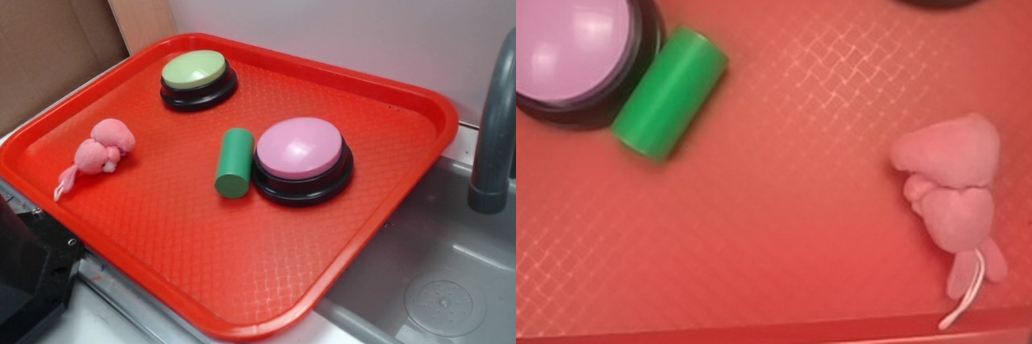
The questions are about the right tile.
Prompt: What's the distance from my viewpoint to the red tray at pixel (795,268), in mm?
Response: 290 millimetres

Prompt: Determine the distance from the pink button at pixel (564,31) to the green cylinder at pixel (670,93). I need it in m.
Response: 0.06 metres

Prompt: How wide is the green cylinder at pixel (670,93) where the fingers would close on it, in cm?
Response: 3 centimetres

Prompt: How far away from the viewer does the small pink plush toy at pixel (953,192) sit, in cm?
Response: 27 centimetres

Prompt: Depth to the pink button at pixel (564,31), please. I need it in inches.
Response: 10 inches

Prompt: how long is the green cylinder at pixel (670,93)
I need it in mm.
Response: 62 millimetres

